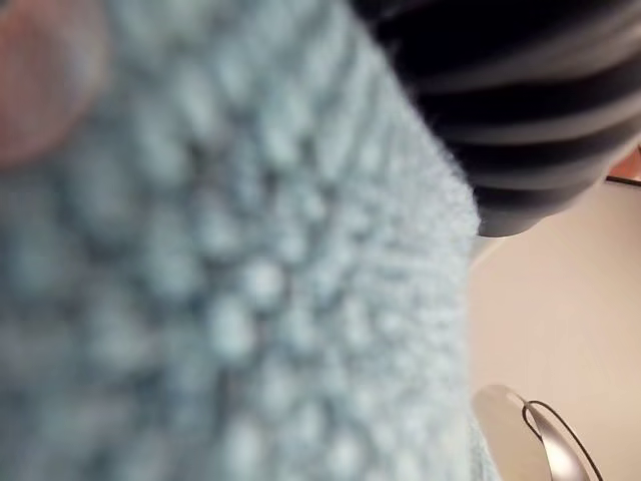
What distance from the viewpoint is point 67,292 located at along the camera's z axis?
0.03 m

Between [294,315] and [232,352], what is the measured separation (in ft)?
0.05

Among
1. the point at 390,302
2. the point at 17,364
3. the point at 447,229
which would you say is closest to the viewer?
the point at 17,364

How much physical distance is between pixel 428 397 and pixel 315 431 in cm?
2.8

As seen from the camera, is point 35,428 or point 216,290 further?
point 216,290

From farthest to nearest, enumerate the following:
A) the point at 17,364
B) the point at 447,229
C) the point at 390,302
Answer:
1. the point at 390,302
2. the point at 447,229
3. the point at 17,364

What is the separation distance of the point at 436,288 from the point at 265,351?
3.6 centimetres

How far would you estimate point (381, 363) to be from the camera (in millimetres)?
69

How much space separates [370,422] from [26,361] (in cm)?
5.7

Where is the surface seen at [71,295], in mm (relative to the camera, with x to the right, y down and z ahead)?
(-27, 5, 32)

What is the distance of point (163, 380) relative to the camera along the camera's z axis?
62 mm

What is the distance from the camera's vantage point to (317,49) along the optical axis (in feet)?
0.12

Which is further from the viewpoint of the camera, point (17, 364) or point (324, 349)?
point (324, 349)

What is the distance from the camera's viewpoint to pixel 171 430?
0.195ft

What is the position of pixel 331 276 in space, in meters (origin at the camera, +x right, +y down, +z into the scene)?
(0.001, 0.006, 0.070)

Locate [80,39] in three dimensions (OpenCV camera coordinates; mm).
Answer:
(-26, -22, 32)

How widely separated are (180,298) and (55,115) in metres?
0.04

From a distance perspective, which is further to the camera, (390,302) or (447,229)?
(390,302)

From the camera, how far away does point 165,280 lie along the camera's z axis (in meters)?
0.06

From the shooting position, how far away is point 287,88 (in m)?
0.04

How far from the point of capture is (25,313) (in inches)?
1.18

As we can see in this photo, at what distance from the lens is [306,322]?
6.8 centimetres
